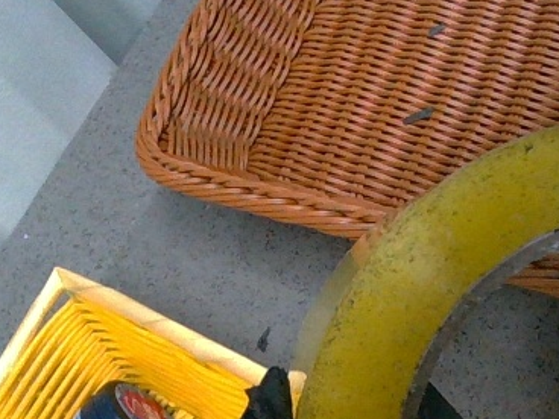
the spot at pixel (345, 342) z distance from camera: 81 mm
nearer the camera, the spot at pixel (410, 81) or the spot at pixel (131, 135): the spot at pixel (410, 81)
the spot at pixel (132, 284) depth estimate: 359 mm
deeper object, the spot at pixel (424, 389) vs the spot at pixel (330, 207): the spot at pixel (330, 207)
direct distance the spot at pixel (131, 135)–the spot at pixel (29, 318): 166 mm
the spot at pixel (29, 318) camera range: 294 mm
